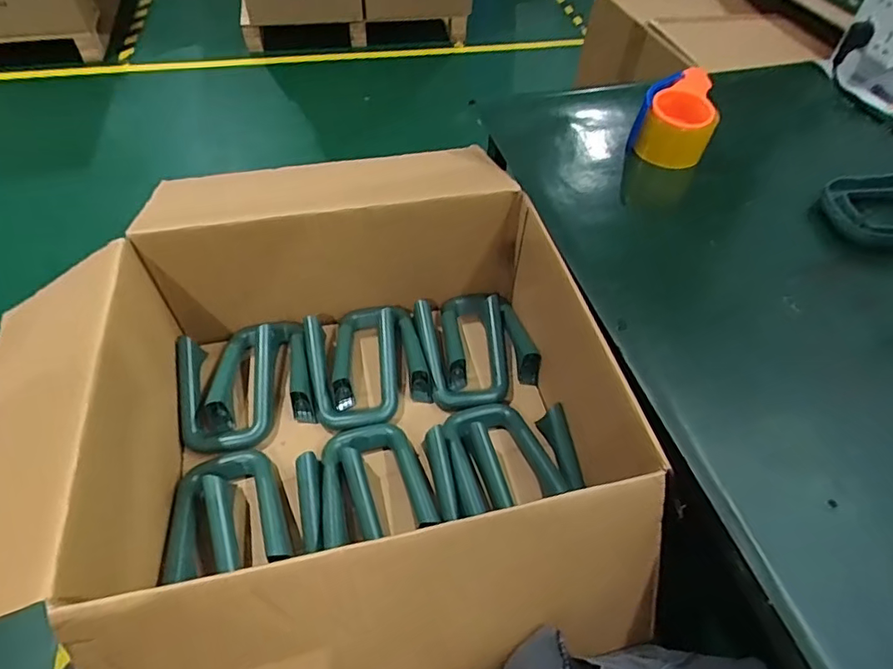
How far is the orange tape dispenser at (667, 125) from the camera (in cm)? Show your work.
Edges: (698, 67), (656, 166)
Actual size ≈ 14.2 cm
Size in pixels = sqrt((698 - 656)^2 + (166 - 67)^2) = 108 px
Focal length ≈ 530 px
Distance = focal length * actual size / size in pixels = 530 * 14.2 / 108 = 69.7 cm
